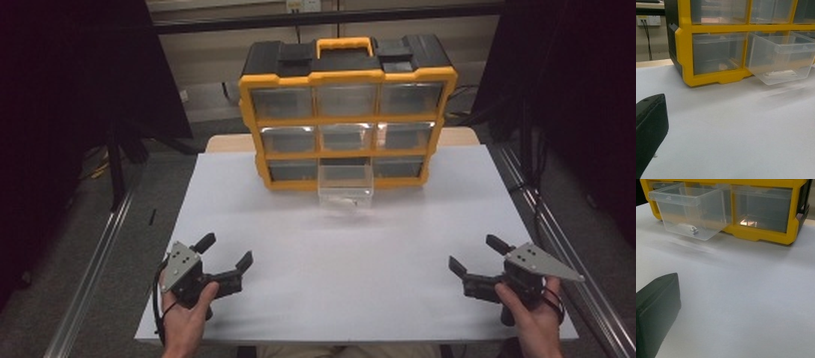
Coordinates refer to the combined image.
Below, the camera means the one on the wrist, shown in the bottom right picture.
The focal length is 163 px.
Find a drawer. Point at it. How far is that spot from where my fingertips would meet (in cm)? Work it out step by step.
Where the fingertips would meet: pixel (752, 277), depth ≈ 11.2 cm
Drawer: pixel (690, 212), depth ≈ 28.0 cm
Forward = object depth − fingertip depth = 28.0 − 11.2 = 16.8 cm
Right of the fingertips ≈ -9.4 cm
Down from the fingertips ≈ -10.3 cm
Total distance = √(forward² + right² + down²) = √(16.8² + (-9.4)² + (-10.3)²) = 21.8 cm
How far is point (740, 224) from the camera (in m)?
0.354
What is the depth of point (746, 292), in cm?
22.5
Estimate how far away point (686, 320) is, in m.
0.190
